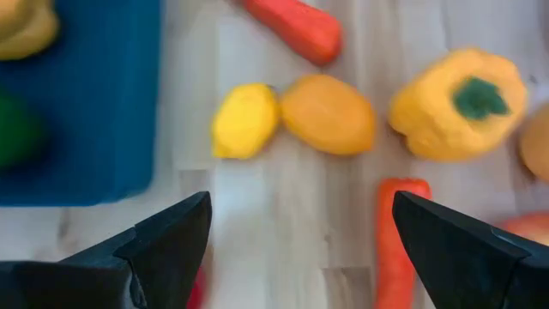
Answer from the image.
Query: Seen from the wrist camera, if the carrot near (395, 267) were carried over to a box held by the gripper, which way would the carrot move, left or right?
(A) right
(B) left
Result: B
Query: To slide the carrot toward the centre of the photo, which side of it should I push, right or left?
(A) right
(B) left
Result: A
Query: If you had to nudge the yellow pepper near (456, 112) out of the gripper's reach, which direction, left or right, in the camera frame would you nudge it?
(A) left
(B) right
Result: B
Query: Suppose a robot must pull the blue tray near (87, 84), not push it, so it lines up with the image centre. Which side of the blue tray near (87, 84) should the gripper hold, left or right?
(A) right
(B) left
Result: A
